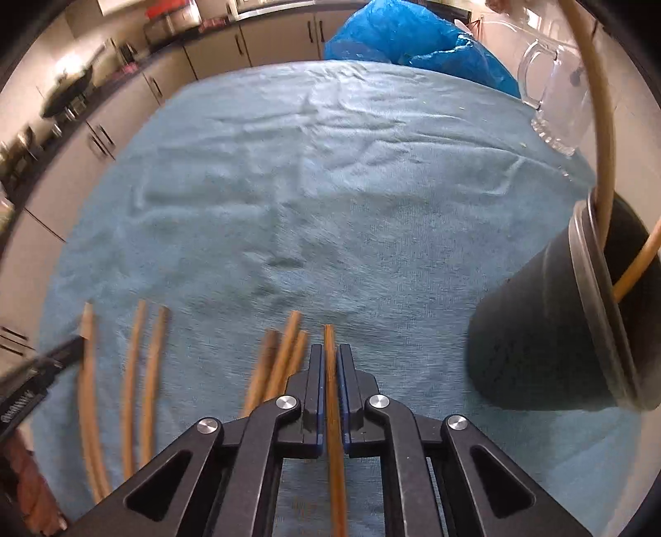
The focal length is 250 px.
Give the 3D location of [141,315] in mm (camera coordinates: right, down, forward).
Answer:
(-132, 21, 146)

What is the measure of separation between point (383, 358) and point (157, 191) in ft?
0.795

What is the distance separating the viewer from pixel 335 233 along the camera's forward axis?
6.15 inches

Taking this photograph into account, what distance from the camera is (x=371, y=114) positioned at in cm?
20.8

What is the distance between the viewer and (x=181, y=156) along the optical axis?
0.693 feet

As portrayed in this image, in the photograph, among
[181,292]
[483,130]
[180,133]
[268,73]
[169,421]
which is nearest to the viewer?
[169,421]

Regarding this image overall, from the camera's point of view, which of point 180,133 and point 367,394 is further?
point 180,133

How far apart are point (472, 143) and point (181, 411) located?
317 millimetres

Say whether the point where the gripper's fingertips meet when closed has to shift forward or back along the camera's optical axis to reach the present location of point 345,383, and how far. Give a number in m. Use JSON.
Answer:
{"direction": "back", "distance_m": 0.041}

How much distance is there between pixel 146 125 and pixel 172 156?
0.183m

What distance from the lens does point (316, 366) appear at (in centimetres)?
10.1

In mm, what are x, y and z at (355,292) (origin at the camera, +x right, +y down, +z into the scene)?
(16, 4, 141)

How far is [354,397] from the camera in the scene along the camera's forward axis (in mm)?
79

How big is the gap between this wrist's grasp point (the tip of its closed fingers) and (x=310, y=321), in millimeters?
21

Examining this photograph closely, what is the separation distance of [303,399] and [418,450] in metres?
0.042

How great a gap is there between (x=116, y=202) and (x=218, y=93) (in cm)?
21.8

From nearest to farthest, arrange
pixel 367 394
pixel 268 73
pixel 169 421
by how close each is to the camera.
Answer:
pixel 367 394 → pixel 169 421 → pixel 268 73

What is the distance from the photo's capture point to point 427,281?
0.140 metres

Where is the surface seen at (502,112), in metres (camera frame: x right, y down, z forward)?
(0.237, -0.233, 0.216)

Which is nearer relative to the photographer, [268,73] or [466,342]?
[466,342]

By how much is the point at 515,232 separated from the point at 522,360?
0.122m

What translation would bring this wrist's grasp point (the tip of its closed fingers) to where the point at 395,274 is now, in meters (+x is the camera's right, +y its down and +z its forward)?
(0.039, -0.044, 0.014)

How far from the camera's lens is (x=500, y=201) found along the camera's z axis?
0.519ft

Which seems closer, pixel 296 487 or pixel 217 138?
pixel 296 487

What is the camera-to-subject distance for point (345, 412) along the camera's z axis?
0.239 feet

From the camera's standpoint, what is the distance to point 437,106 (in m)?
0.214

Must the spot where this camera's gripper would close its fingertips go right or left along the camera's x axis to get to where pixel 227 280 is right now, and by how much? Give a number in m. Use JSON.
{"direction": "left", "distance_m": 0.062}
